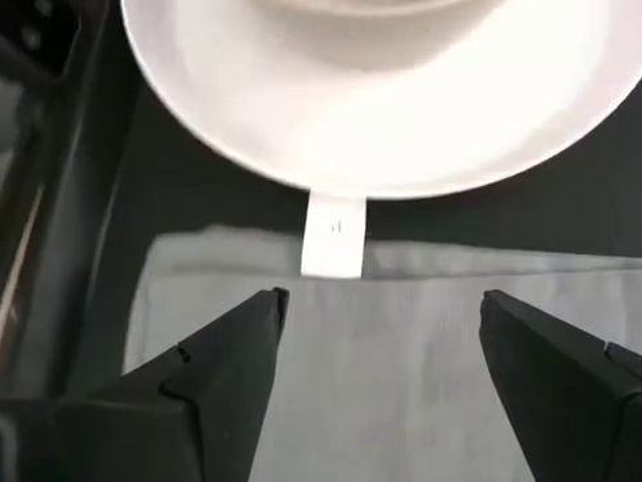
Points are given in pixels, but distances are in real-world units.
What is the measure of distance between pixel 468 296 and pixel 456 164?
0.189 ft

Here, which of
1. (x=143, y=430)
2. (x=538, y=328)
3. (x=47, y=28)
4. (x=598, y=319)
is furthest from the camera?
(x=47, y=28)

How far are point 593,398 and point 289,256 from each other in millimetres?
147

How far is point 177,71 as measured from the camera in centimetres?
20.2

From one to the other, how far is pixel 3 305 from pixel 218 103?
0.134 meters

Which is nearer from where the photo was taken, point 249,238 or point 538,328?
point 538,328

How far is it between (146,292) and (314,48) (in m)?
0.139

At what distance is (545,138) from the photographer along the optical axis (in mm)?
176

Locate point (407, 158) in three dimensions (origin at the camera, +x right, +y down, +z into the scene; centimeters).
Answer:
(3.8, -3.6, 18.9)

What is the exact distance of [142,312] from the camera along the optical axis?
207mm

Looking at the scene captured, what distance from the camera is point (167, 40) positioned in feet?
0.679

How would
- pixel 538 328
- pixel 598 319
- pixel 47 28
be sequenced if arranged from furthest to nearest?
pixel 47 28 > pixel 598 319 > pixel 538 328

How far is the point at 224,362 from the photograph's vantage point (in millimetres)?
70

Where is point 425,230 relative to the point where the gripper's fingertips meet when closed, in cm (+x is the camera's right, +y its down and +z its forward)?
(2.9, -2.3, 8.6)

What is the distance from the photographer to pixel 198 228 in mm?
210

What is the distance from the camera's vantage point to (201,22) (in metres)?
0.219

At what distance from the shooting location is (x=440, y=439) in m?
0.177

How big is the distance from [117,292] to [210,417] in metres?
0.169

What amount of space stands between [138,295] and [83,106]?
9.6 centimetres

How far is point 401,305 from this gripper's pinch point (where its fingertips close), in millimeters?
85

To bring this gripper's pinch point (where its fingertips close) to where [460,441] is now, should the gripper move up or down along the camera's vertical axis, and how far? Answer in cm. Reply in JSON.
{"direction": "down", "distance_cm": 6.4}

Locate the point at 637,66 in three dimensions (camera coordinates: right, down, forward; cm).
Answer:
(13.1, -7.2, 17.1)

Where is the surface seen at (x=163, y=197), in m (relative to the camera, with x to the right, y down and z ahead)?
(-0.075, -0.021, 0.216)

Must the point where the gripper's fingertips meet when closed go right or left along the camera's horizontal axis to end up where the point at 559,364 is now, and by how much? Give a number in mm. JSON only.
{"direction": "right", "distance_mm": 23}

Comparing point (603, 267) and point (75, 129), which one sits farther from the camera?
point (75, 129)

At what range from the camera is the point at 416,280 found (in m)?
0.191
